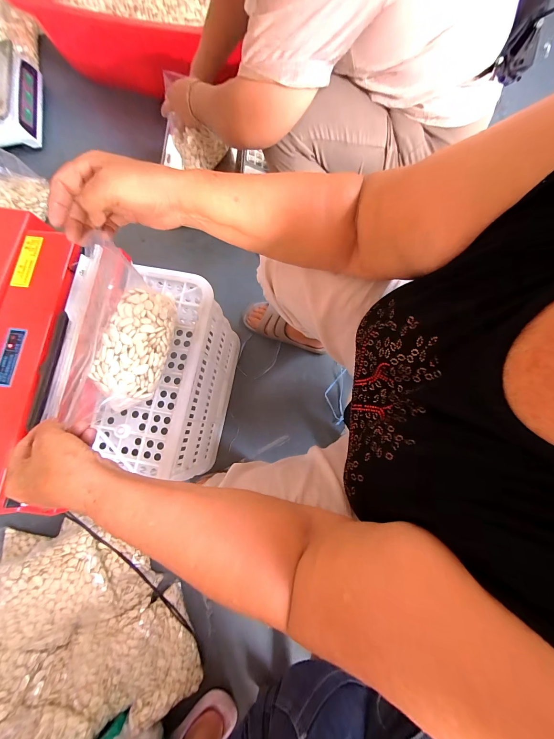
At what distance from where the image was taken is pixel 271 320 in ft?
2.562

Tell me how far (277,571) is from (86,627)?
726 millimetres

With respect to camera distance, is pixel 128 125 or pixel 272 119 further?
pixel 128 125

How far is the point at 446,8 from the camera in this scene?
40.8 cm

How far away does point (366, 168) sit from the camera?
0.599 m

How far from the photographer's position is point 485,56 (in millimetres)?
478

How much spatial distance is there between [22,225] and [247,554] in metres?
0.597

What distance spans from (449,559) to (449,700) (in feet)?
0.207

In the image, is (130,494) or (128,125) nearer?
(130,494)

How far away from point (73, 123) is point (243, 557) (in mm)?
1409

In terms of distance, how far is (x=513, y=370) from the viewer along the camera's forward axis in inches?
7.11

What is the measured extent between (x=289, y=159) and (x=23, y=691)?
1.226 metres

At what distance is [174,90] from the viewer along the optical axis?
59.5cm

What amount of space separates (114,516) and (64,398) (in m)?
0.243

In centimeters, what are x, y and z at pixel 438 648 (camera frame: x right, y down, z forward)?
(8.5, 14.6, 15.0)

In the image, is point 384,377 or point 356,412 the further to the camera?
point 356,412

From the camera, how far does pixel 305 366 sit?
833mm

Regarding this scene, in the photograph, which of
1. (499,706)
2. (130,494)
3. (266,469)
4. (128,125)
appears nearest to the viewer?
(499,706)

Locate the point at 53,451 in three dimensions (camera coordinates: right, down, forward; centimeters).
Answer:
(-20.7, 7.6, 26.4)

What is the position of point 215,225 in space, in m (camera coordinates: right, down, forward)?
(-0.073, -0.169, 0.335)

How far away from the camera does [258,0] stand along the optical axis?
39.3 centimetres

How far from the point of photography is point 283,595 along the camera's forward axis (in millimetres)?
242

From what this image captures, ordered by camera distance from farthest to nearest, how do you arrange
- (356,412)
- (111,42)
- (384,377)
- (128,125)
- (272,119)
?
(128,125) → (111,42) → (272,119) → (356,412) → (384,377)
